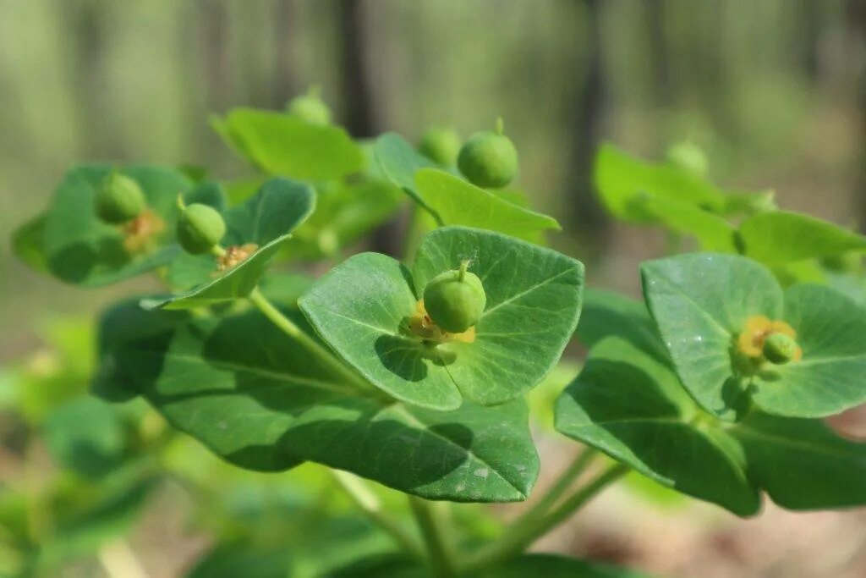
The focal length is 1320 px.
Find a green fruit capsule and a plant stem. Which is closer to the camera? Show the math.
Green fruit capsule: pixel (455, 299), depth ≈ 9.5 cm
Plant stem: pixel (542, 522), depth ≈ 12.5 cm
Compare the depths: 9.5 < 12.5
Closer: green fruit capsule
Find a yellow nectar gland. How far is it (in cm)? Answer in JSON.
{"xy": [434, 329], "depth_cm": 10.1}
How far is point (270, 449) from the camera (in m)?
0.109
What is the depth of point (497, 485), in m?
0.095
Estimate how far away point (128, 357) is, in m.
0.118
